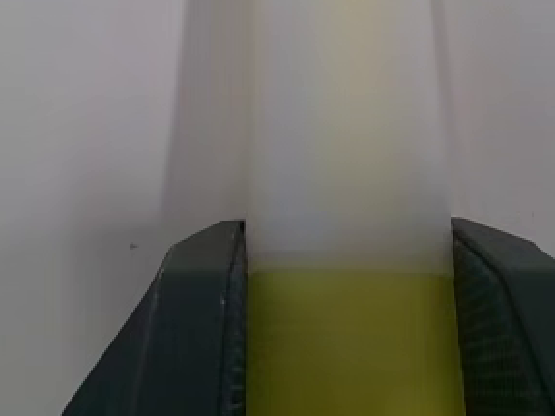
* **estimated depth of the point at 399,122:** 10 centimeters
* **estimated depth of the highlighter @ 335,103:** 10 centimeters
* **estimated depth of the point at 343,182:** 9 centimeters
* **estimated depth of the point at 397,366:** 8 centimeters
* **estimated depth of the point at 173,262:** 8 centimeters
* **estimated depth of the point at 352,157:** 9 centimeters
